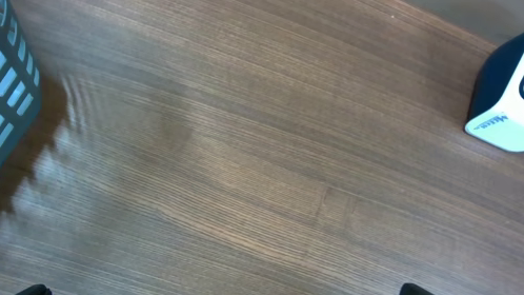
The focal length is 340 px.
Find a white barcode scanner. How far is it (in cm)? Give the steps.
Position in the image: (516, 103)
Edge pixels: (513, 39), (513, 151)
Apparent size = 151 - 39 = 112 px
True size ≈ 13.1 cm
Depth = focal length · true size / apparent size = 340 · 13.1 / 112 = 39.8 cm
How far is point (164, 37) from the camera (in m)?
0.39
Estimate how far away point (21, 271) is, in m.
0.32
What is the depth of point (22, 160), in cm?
33.7
